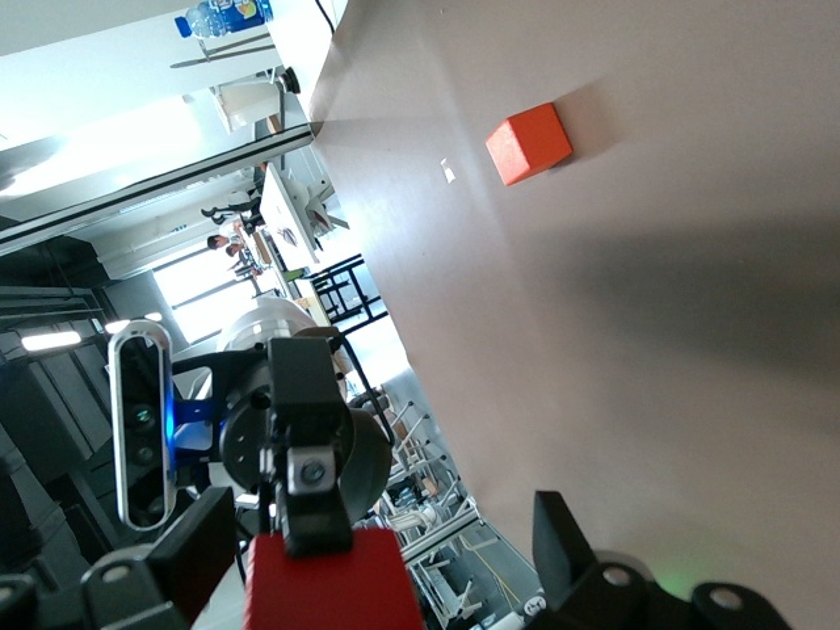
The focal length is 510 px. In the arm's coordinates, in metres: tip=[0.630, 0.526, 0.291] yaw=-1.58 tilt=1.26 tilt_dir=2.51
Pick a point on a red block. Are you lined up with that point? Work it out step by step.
Red block: pixel (328, 588)
Where the gripper would land if lowered vertically: (389, 501)
Gap right in the image ≈ 0.015 m, after correcting for the viewing angle (in raw pixels, the point is left of the landing spot)
Gap up in the image ≈ 0.015 m, after correcting for the viewing angle (in raw pixels, the point is below the landing spot)
Image right, in the arm's axes = (cos(yaw), sin(yaw)) = (cos(-1.58), sin(-1.58)) = (-0.009, -1.000)
Image up, in the arm's axes = (-sin(yaw), cos(yaw)) = (1.000, -0.009)
Move = gap right · image right + gap up · image up = 0.015 · (-0.009, -1.000) + 0.015 · (1.000, -0.009) = (0.015, -0.015) m
Target = tip + move = (0.630, 0.526) + (0.015, -0.015) = (0.645, 0.511) m
Distance to move = √(0.015² + (-0.015)²) = 0.021 m
Lined up (within 0.02 m)? 0.021 ≥ 0.02, so no
